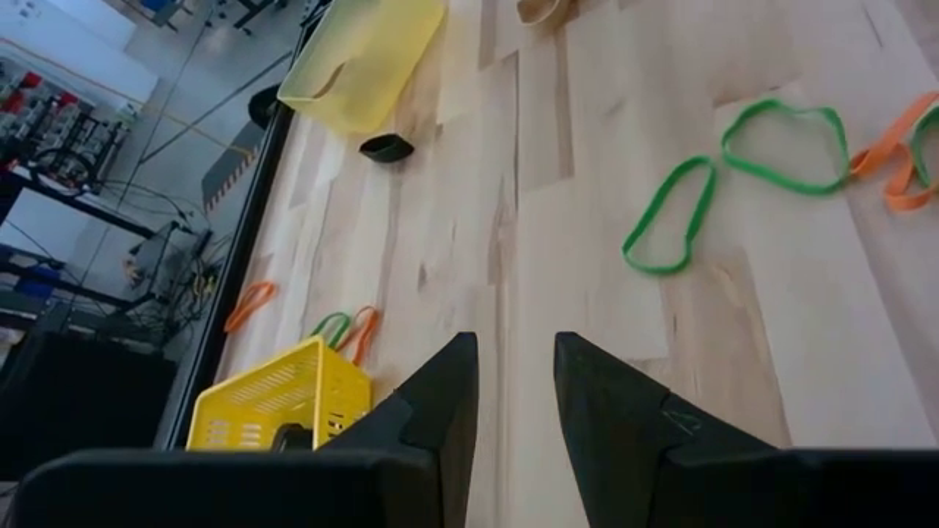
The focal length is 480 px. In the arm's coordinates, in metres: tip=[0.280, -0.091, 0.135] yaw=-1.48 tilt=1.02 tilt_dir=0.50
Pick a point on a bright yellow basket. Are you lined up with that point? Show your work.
Bright yellow basket: at (261, 404)
Going straight down, the gripper lands at: (673, 453)
Gap right in the picture ≈ -0.297 m
Gap up in the picture ≈ 0.063 m
Picture right, in the arm's axes = (cos(yaw), sin(yaw)) = (cos(-1.48), sin(-1.48)) = (0.091, -0.996)
Picture up, in the arm's axes = (-sin(yaw), cos(yaw)) = (0.996, 0.091)
Move = gap right * picture right + gap up * picture up = -0.297 * (0.091, -0.996) + 0.063 * (0.996, 0.091) = (0.036, 0.302) m
Goal = tip + move = (0.280, -0.091) + (0.036, 0.302) = (0.316, 0.211) m
Length of the move = sqrt(0.036^2 + 0.302^2) = 0.304 m
Lined up (within 0.02 m)? 0.304 >= 0.02, so no
